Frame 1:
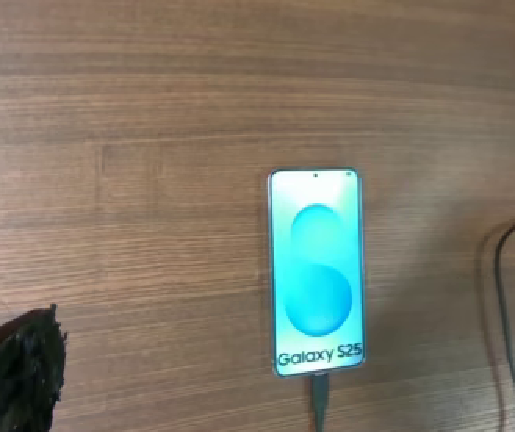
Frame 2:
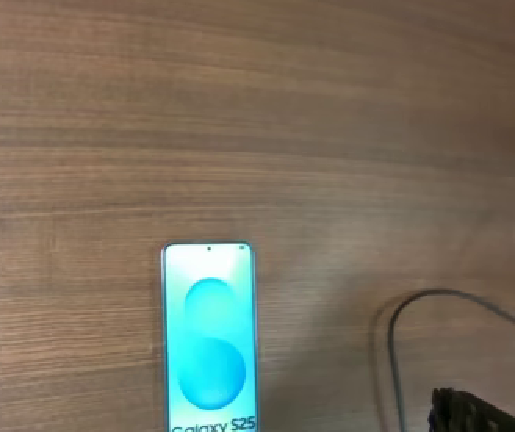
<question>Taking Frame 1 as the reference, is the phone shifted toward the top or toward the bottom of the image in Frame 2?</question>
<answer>Toward the bottom.</answer>
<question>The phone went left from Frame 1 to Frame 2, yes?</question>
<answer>Yes.</answer>
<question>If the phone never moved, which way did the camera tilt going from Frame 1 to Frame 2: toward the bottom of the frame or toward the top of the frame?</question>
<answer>Toward the top of the frame.</answer>
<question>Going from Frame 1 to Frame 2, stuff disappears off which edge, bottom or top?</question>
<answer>Bottom.</answer>
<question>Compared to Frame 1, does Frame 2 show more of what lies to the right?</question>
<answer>Yes.</answer>
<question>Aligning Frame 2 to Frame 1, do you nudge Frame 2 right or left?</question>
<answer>Right.</answer>
